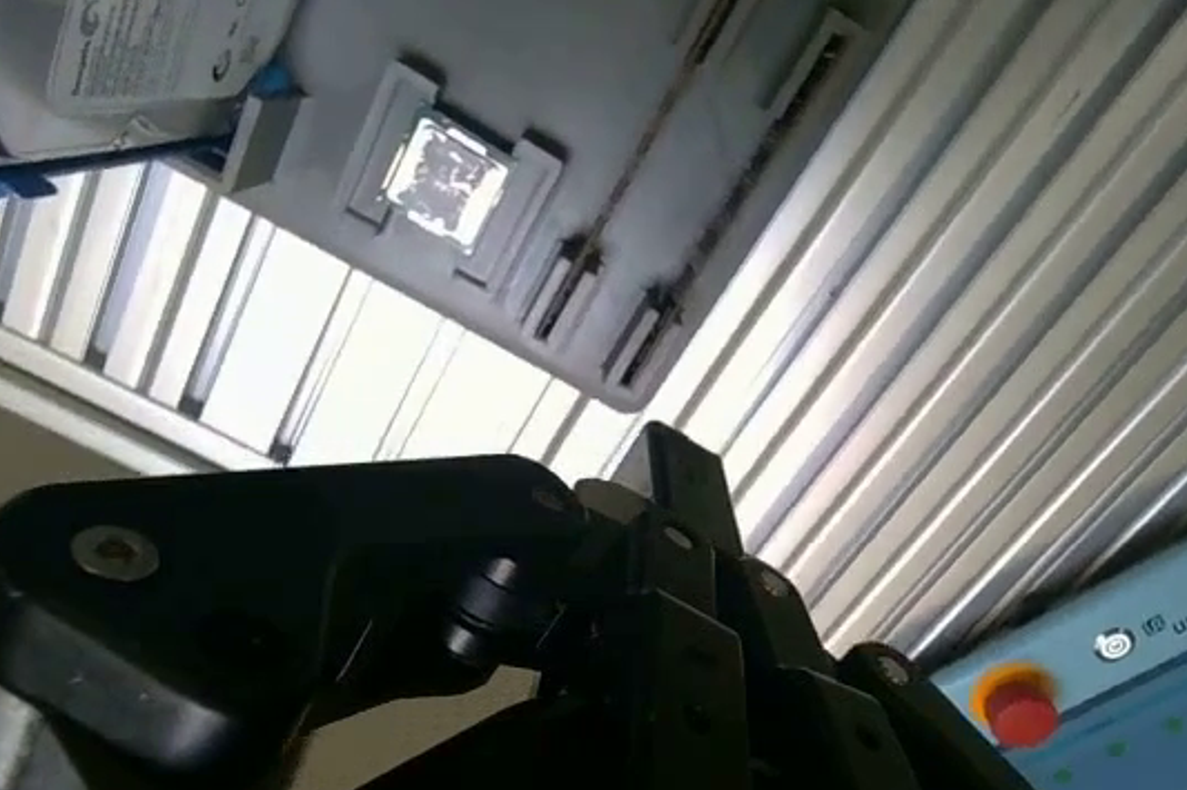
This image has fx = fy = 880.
Along the viewing direction, how far away is the red button near (1023, 717)?
1: 7.8 centimetres
2: 37.4 centimetres
3: 17.1 centimetres
4: 81.8 centimetres
2
is the red button near (1023, 717) thinner than 1 centimetre across
1: No
2: Yes
1
